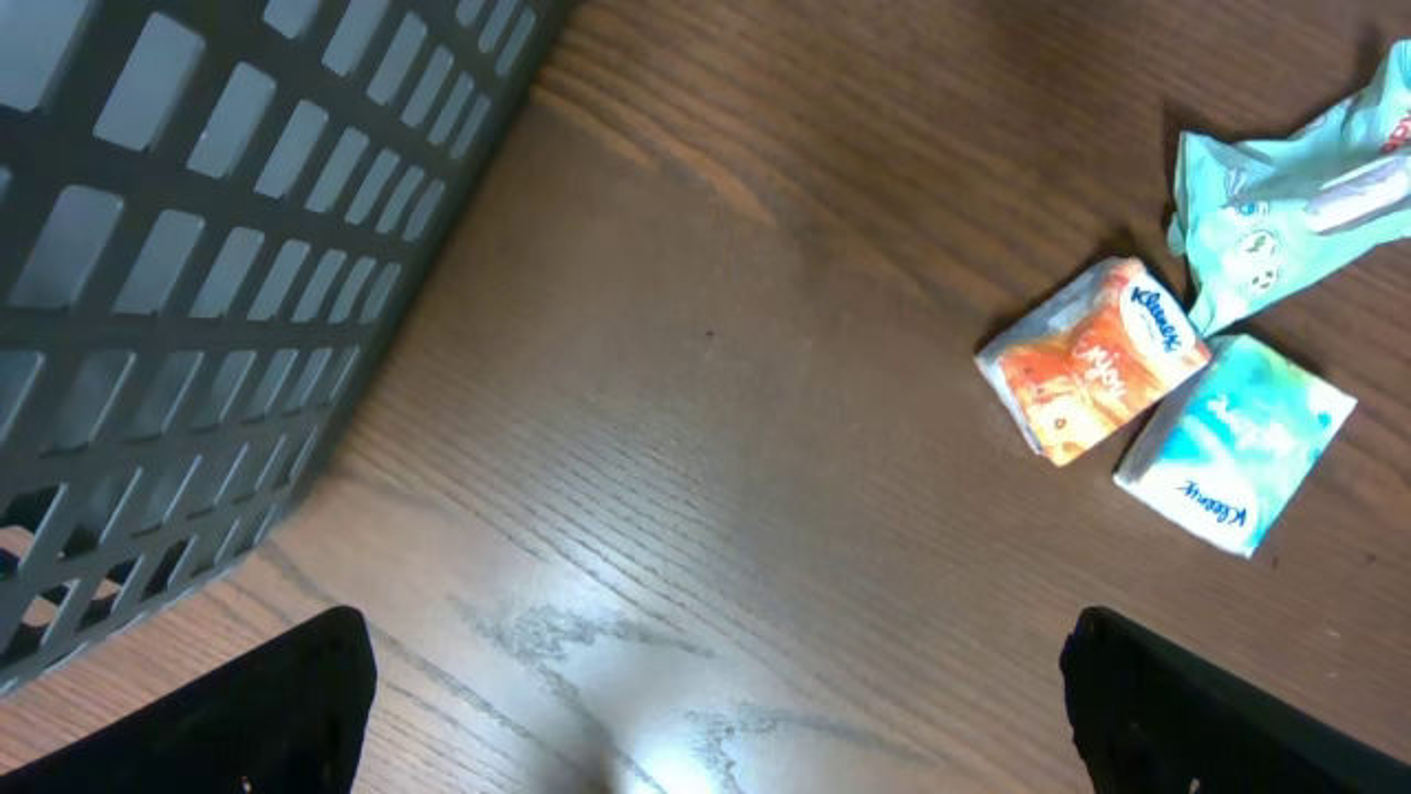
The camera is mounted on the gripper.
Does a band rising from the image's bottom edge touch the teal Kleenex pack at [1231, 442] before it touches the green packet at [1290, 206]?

Yes

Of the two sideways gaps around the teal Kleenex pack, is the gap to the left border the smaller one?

No

